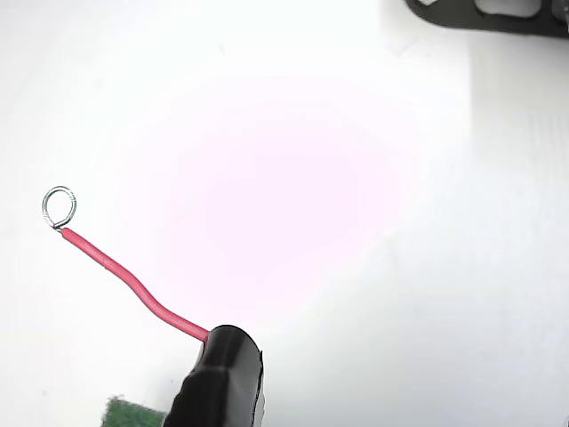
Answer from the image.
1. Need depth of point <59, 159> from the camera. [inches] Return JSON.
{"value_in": 13.4}
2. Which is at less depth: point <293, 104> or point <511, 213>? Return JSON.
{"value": "point <511, 213>"}
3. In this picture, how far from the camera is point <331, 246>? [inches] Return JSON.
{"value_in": 11.0}
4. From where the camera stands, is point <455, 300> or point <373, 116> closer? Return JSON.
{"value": "point <455, 300>"}
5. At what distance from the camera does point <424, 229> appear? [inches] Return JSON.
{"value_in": 10.8}
